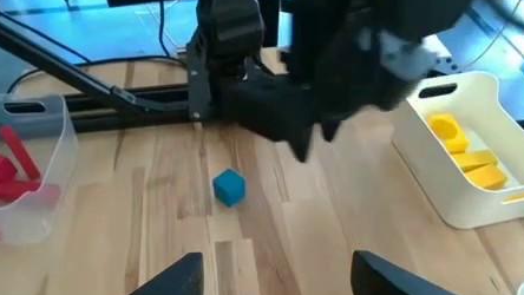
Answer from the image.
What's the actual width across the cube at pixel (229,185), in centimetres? 4.3cm
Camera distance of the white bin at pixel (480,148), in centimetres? 53.6cm
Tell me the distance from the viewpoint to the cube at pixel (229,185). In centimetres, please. 47.4cm
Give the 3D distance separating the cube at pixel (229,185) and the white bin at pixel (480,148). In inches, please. 14.2in
